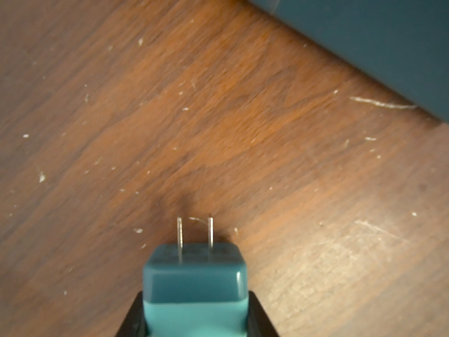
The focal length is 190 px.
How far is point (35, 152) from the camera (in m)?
0.089
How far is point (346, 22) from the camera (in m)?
0.073
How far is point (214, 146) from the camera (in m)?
0.089
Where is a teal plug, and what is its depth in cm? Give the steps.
Location: (196, 287)
Edges: (143, 280), (247, 280)
Size in the image = 247 - 143 = 104 px
True size: about 3.7 cm
Depth = focal length * true size / size in the image = 190 * 3.7 / 104 = 6.8 cm
